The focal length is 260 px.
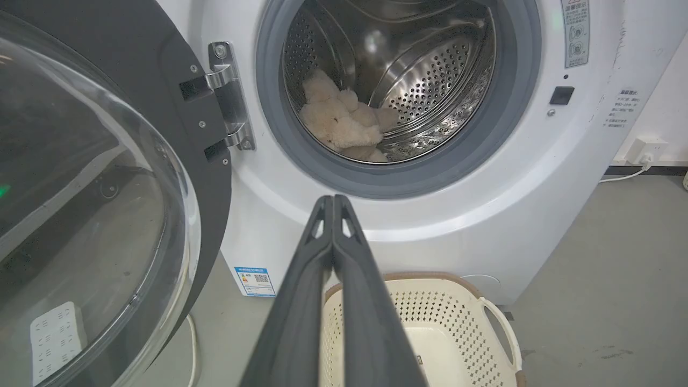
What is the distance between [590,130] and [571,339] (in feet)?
1.563

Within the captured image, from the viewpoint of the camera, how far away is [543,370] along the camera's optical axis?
0.478 metres

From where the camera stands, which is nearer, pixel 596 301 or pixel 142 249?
pixel 142 249

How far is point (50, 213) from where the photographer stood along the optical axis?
202mm

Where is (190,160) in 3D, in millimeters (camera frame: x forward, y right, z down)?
(285, -163, -28)

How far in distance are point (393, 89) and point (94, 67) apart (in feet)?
1.996

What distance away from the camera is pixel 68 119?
17.2cm

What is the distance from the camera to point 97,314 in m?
0.257

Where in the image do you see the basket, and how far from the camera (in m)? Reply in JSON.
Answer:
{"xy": [430, 301], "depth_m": 0.519}

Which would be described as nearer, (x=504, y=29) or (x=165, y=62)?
(x=165, y=62)

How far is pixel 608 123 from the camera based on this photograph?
0.987 feet

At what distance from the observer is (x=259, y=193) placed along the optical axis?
1.357 feet

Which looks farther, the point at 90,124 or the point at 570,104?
the point at 570,104

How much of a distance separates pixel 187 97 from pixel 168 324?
0.224 m

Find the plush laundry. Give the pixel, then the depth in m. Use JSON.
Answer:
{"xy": [344, 121], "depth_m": 0.505}

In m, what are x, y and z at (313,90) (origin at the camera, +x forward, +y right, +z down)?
(0.503, -0.051, -0.184)

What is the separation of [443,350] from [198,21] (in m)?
0.665

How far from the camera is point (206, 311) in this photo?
1.981 ft

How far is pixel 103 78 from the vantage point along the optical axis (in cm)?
20.2
